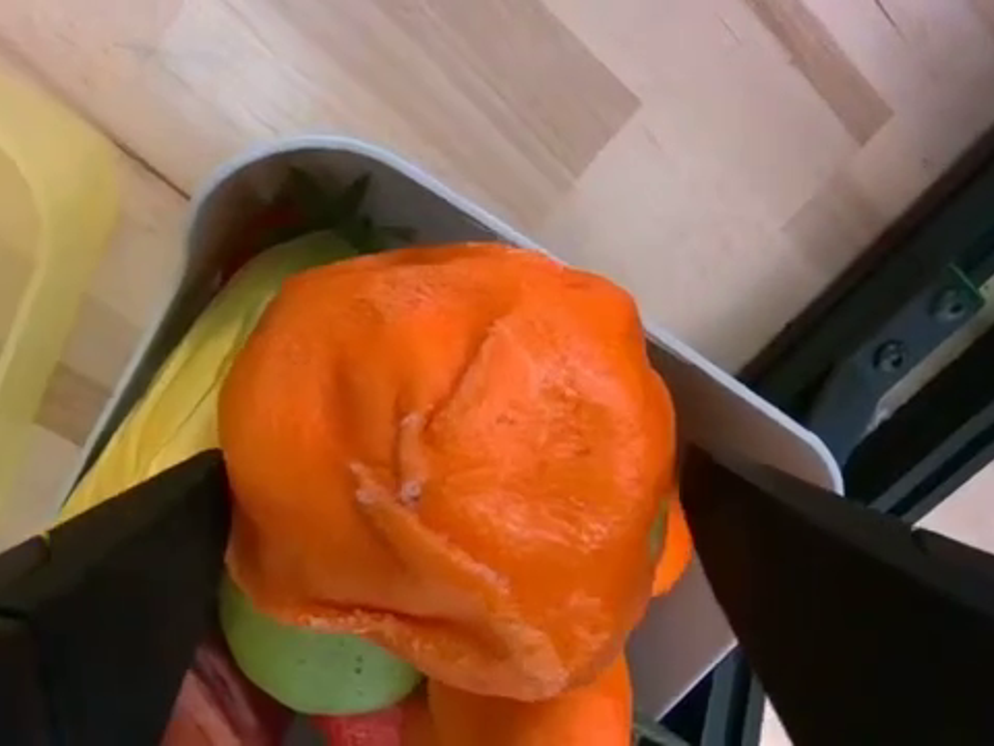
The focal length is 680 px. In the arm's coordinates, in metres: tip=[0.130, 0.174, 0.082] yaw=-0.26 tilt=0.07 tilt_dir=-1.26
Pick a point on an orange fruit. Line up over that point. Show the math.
Orange fruit: pixel (446, 467)
Where the gripper would land: (476, 485)
Offset right in the image ≈ -0.006 m
Offset up in the image ≈ 0.016 m
Image right, in the arm's axes = (cos(yaw), sin(yaw)) = (cos(-0.26), sin(-0.26)) = (0.966, -0.257)
Image up, in the arm's axes = (-sin(yaw), cos(yaw)) = (0.257, 0.966)
Move = offset right · image right + offset up · image up = -0.006 · (0.966, -0.257) + 0.016 · (0.257, 0.966) = (-0.002, 0.017) m
Target = tip + move = (0.130, 0.174) + (-0.002, 0.017) = (0.128, 0.191) m
Distance to move = √((-0.002)² + 0.017²) = 0.017 m
Lined up already (within 0.02 m)? 0.017 < 0.02, so yes
